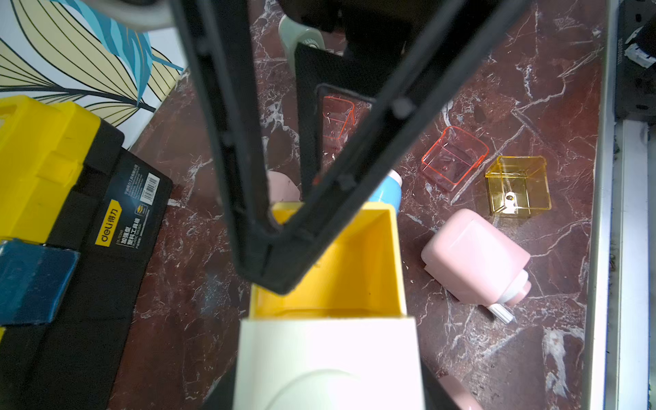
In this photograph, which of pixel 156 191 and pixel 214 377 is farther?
pixel 156 191

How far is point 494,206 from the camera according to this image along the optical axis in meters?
0.279

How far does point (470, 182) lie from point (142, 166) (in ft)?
1.486

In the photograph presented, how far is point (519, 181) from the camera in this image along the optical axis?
0.283 meters

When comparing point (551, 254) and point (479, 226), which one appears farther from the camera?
point (551, 254)

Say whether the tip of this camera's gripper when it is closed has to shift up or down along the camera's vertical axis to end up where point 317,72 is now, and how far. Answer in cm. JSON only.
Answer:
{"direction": "up", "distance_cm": 10.6}

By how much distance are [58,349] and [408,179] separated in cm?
43.0

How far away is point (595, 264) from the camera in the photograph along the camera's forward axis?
239mm

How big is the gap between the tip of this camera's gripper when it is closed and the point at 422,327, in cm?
20.1

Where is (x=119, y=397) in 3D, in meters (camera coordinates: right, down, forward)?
(-0.261, 0.228, 0.288)

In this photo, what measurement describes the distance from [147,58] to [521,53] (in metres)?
0.671

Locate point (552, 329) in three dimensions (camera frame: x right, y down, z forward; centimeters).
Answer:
(22.4, 11.8, 22.8)

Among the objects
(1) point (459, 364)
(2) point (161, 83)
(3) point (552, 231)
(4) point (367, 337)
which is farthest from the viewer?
(2) point (161, 83)

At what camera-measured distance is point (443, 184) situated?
30.0 centimetres

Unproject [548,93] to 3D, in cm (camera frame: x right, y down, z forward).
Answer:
(30.4, -14.2, 31.5)

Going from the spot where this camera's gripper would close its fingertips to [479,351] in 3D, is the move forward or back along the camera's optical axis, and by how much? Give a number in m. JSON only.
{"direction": "forward", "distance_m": 0.138}

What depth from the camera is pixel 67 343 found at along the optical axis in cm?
24.4

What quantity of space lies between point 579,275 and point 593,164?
13.0cm

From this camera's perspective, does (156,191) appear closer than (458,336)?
No

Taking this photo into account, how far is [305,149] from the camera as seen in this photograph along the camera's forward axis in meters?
0.110

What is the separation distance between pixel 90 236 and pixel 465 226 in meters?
0.406

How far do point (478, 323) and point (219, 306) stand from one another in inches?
12.12

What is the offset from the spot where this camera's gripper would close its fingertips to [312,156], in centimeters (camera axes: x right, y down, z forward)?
(-0.8, -7.1, 1.5)

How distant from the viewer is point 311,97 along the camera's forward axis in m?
0.106

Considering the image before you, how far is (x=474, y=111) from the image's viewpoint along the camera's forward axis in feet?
1.074

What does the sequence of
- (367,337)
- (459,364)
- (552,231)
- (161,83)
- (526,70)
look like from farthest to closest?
(161,83) > (526,70) > (552,231) > (459,364) > (367,337)

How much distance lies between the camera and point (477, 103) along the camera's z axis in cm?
33.1
